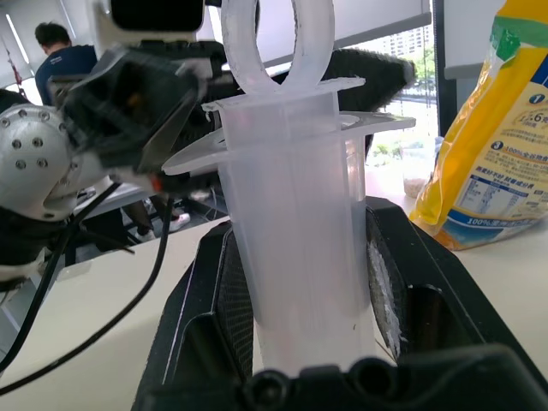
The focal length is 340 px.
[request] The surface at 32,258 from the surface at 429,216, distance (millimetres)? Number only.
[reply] 375
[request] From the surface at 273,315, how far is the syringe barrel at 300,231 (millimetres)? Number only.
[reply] 25
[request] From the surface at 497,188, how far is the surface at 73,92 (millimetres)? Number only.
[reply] 365
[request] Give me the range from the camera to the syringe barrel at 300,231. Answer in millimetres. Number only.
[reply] 77
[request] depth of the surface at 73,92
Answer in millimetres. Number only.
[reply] 120
